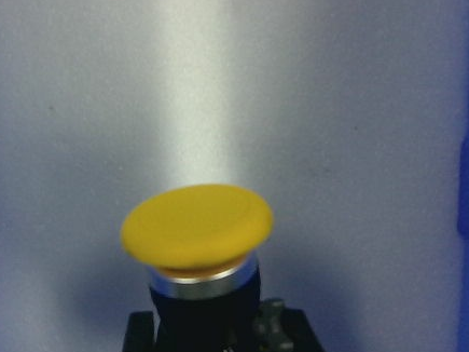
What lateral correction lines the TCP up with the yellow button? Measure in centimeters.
0.6 left

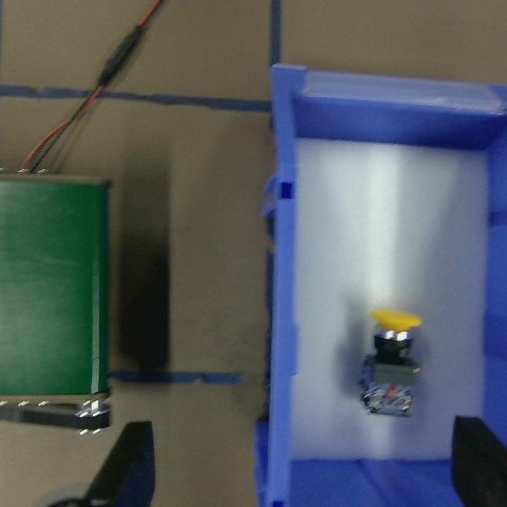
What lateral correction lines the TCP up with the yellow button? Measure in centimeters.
8.5 right

